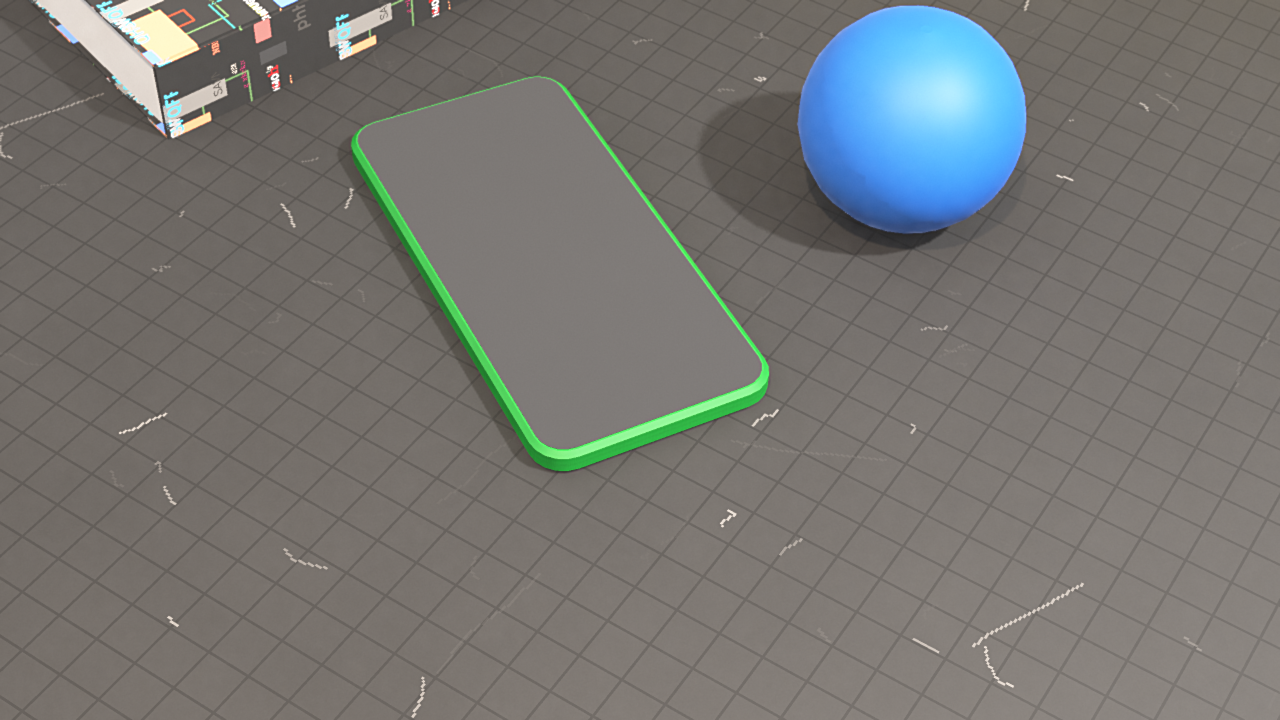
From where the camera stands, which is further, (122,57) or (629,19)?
(629,19)

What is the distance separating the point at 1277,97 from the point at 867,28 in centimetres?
16.7

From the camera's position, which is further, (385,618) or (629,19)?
(629,19)

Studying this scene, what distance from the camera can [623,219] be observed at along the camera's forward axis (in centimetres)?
58.8

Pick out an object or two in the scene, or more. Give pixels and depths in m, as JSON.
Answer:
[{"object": "phone", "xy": [557, 273], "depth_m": 0.572}]

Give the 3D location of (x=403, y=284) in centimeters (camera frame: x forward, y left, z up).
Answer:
(57.8, 6.9, 2.2)

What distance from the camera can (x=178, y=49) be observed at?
60.3 centimetres

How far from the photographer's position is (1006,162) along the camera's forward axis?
1.861 feet

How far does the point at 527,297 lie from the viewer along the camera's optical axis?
1.853ft

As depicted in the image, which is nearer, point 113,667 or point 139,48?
point 113,667

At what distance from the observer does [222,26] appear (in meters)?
0.611

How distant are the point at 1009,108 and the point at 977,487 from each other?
11.1cm

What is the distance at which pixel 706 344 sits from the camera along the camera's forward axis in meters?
0.554

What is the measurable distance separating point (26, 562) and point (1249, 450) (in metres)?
0.328

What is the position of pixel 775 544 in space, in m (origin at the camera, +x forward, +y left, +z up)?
(0.518, -0.035, -0.048)

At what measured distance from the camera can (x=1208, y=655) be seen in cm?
49.8

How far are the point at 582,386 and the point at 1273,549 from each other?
7.44 inches

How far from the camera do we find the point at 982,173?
56.2 cm
